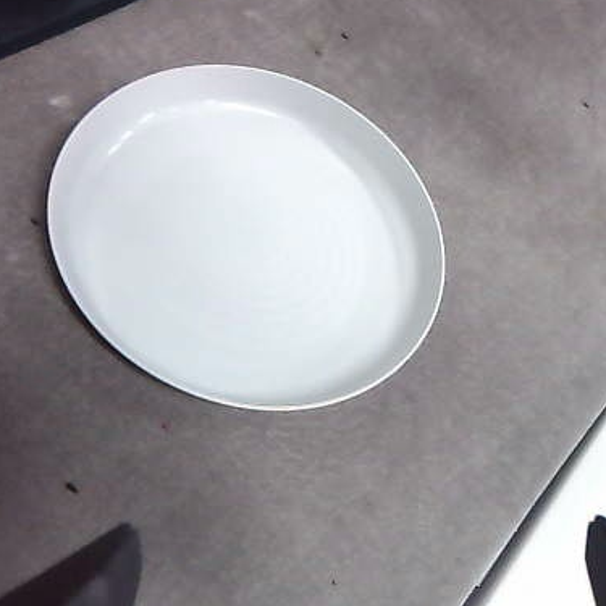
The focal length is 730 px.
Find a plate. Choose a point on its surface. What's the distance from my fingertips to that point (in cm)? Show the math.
Where the fingertips would meet: at (372, 540), depth ≈ 12.3 cm
Plate: at (244, 233), depth ≈ 35.8 cm
Ahead = object depth - fingertip depth = 35.8 - 12.3 = 23.5 cm
Right of the fingertips ≈ -6.0 cm
Down from the fingertips ≈ -9.4 cm
Straight-line distance = √(ahead² + right² + down²) = √(23.5² + (-6.0)² + (-9.4)²) = 26.0 cm
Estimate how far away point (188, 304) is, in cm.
33.3
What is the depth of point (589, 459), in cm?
37.9
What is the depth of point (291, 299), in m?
0.352
